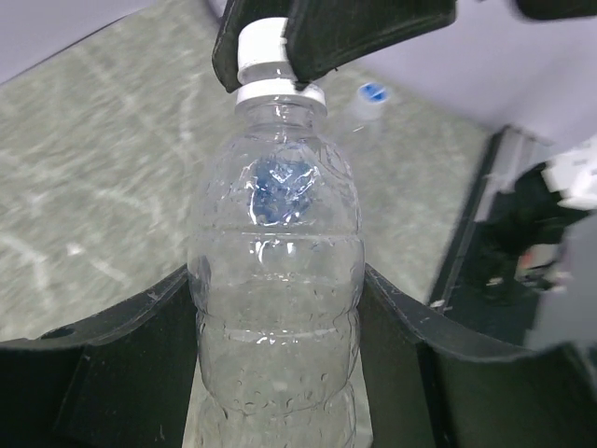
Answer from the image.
Query: Not the pixel distance, the real one: how far is the spot at [526, 104] from the spot at [133, 166]? (Unit: cm) Leave out the unit.
Result: 70.1
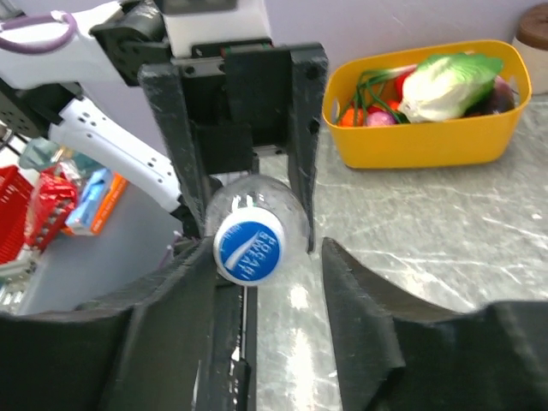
Query: Not the pixel distance, the real one: how far is the spot at [387, 247] from the spot at [56, 102]? (Unit: cm) Leave out the unit.
Result: 51.3
